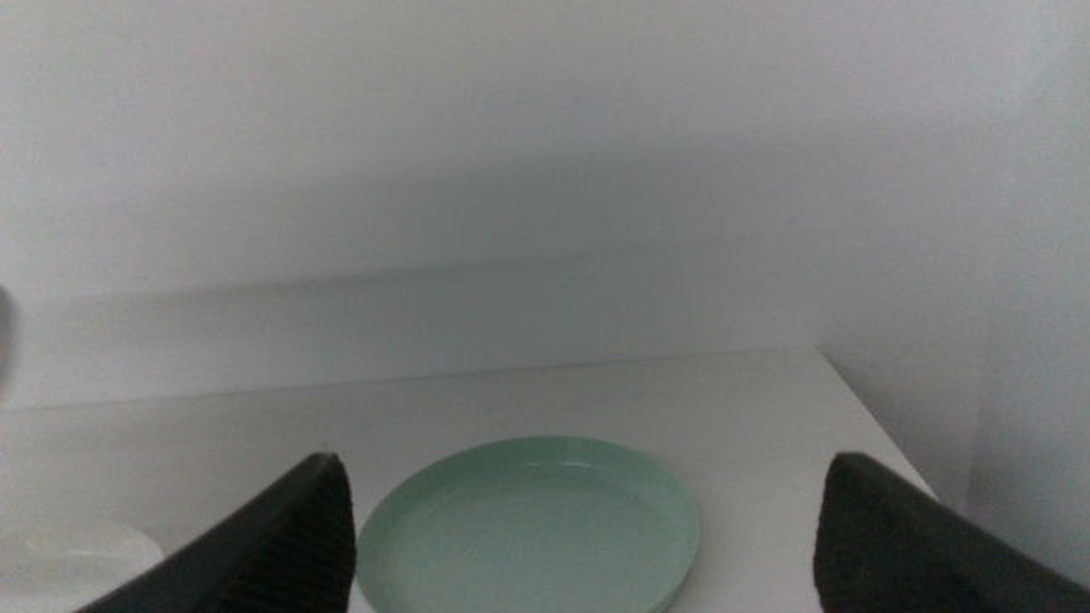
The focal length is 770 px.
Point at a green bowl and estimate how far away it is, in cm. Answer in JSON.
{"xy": [530, 528], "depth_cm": 45.3}
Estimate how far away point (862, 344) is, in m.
0.666
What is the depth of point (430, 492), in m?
0.489
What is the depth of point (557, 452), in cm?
51.7
